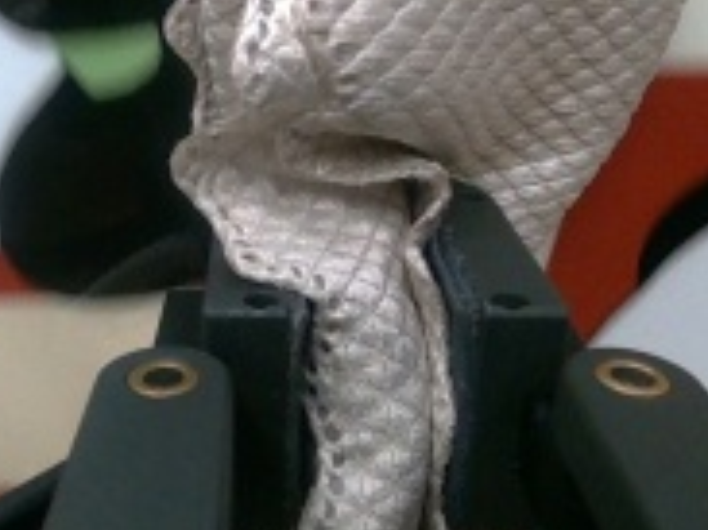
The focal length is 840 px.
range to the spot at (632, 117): 103 mm.
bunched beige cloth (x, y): (435, 40)
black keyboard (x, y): Not found.
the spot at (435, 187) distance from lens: 90 mm.
